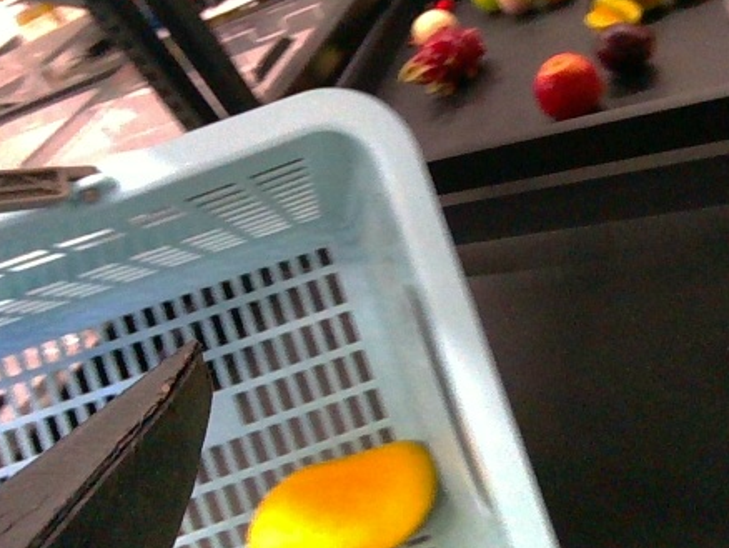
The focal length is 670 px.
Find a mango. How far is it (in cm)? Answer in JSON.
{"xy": [343, 510], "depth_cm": 38.7}
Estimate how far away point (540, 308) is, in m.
0.721
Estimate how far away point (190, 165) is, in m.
0.254
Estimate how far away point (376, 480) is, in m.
0.398
